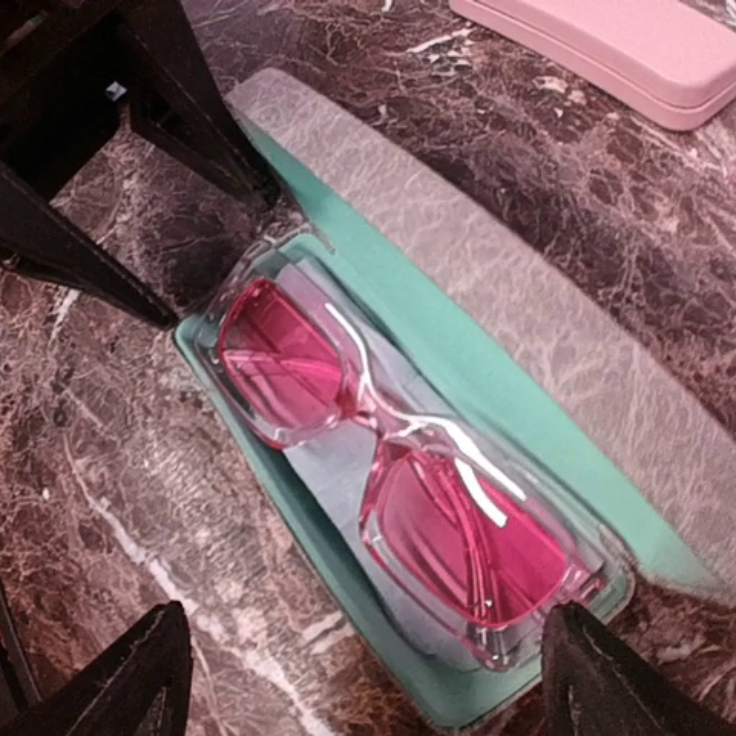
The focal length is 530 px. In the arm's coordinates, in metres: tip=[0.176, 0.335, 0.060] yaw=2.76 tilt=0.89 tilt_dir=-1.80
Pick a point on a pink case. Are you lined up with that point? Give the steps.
Pink case: at (663, 57)
Spot straight below the gripper: (398, 624)
Offset right in the image ≈ 0.126 m
Offset up in the image ≈ 0.199 m
Image right, in the arm's axes = (cos(yaw), sin(yaw)) = (cos(2.76), sin(2.76)) = (-0.928, 0.372)
Image up, in the arm's axes = (-sin(yaw), cos(yaw)) = (-0.372, -0.928)
Move = offset right × image right + offset up × image up = 0.126 × (-0.928, 0.372) + 0.199 × (-0.372, -0.928) = (-0.191, -0.138) m
New position = tip + move = (0.176, 0.335) + (-0.191, -0.138) = (-0.015, 0.197) m
Distance to move = √((-0.191)² + (-0.138)²) = 0.236 m
Lined up (within 0.02 m)? 0.236 ≥ 0.02, so no
